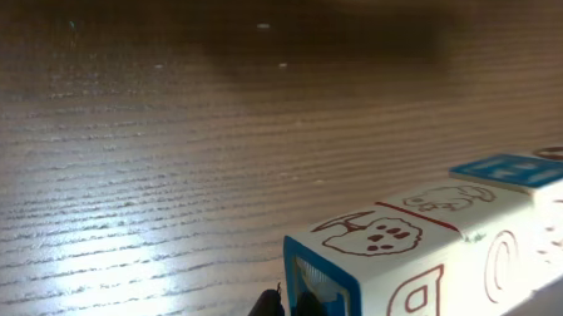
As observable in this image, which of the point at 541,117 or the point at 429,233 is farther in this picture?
the point at 541,117

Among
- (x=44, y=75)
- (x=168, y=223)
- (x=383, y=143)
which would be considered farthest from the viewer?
(x=383, y=143)

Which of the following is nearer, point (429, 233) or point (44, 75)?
point (429, 233)

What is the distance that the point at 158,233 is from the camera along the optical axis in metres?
0.171

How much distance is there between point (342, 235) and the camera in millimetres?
102

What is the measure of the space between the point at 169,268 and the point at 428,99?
5.95 inches

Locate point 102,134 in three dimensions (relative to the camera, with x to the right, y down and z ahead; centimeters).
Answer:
(-6.6, -0.9, 15.2)

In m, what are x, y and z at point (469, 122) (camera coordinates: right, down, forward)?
(0.106, -0.020, 0.227)

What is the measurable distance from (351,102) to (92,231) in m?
0.124

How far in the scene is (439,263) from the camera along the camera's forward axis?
92mm

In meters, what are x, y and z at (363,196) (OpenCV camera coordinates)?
(0.042, 0.020, 0.210)

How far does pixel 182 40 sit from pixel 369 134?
0.323 ft

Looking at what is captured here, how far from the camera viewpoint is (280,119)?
179 millimetres

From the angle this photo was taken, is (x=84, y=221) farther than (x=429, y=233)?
Yes

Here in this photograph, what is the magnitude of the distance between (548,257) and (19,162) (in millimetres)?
173

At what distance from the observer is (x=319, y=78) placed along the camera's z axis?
182mm

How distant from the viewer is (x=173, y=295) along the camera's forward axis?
0.181 m

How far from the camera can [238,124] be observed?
0.565 feet

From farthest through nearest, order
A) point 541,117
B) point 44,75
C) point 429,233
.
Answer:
point 541,117
point 44,75
point 429,233

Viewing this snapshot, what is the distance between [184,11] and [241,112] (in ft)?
0.145

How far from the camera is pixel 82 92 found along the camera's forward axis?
14.5cm

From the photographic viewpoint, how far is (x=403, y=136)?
21.0cm

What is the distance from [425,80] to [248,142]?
9.8cm
